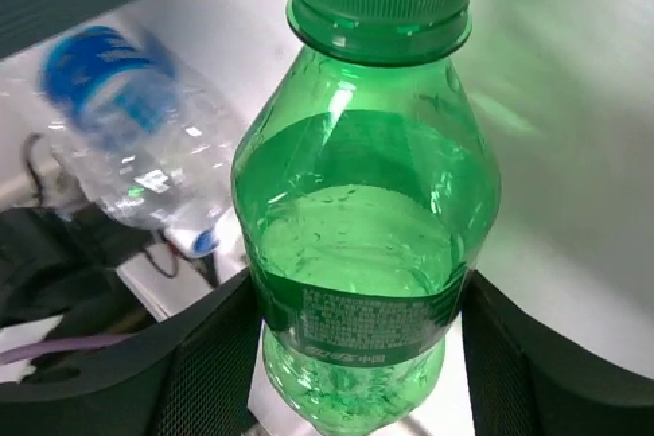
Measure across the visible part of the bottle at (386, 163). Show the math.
Physical size ~ 5.4 cm
Edges: (234, 163), (495, 163)
Size in the image = 495 - 234 = 261 px
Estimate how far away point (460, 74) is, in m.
0.155
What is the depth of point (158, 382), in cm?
7.8
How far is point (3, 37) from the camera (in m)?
0.178
